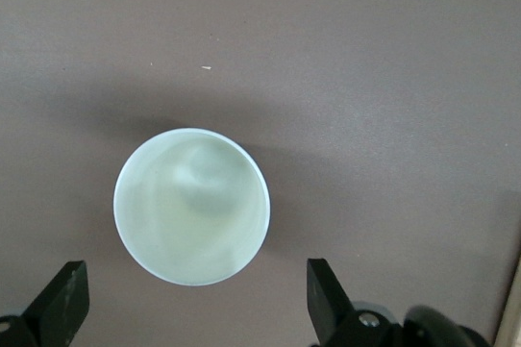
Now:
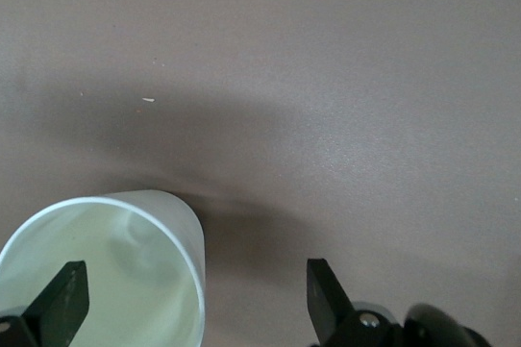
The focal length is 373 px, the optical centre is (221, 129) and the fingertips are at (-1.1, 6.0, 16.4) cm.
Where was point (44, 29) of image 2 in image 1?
[120, 11]
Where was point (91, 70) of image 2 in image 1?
[159, 44]
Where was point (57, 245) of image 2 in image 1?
[149, 174]
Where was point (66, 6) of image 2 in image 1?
out of view
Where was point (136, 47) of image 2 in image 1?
[195, 25]
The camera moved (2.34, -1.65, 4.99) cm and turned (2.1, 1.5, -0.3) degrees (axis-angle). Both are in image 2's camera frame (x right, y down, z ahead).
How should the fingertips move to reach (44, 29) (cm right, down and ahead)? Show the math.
In image 1: (120, 11)
Lens distortion: small
With the camera's turn undone = (120, 11) rotated by (-2.1, -1.5, 0.3) degrees = (111, 25)
Disparity in x = 111 - 44 = 67 px
Pixels from centre = 111 - 221 = -110 px
Depth = (focal length × move right - pixels from centre × move ahead) / disparity = (373 × 2.34 - (-110) × 4.99) / 67 = (872.82 - (-548.9)) / 67 = 1421.72 / 67 = 21.2 cm
Right of the camera = (x - centre x) × depth / focal length = (44 - 221) × 21.2 / 373 = -10.1 cm
Down from the camera = (y - centre y) × depth / focal length = (29 - 129) × 21.2 / 373 = -5.7 cm
From the fingertips = (right, down, depth) - fingertips = (-10.1, -5.7, 21.2) - (-1.1, 6.0, 16.4) = (-9.0, -11.7, 4.8) cm
Between the fingers? no
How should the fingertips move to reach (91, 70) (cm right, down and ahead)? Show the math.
In image 1: (159, 44)
Lens distortion: small
With the camera's turn undone = (159, 44) rotated by (-2.1, -1.5, 0.3) degrees = (150, 58)
Disparity in x = 150 - 91 = 59 px
Pixels from centre = 150 - 221 = -71 px
Depth = (focal length × move right - pixels from centre × move ahead) / disparity = (373 × 2.34 - (-71) × 4.99) / 59 = (872.82 - (-354.29)) / 59 = 1227.11 / 59 = 20.8 cm
Right of the camera = (x - centre x) × depth / focal length = (91 - 221) × 20.8 / 373 = -7.2 cm
Down from the camera = (y - centre y) × depth / focal length = (70 - 129) × 20.8 / 373 = -3.3 cm
From the fingertips = (right, down, depth) - fingertips = (-7.2, -3.3, 20.8) - (-1.1, 6.0, 16.4) = (-6.1, -9.3, 4.4) cm
Between the fingers? no
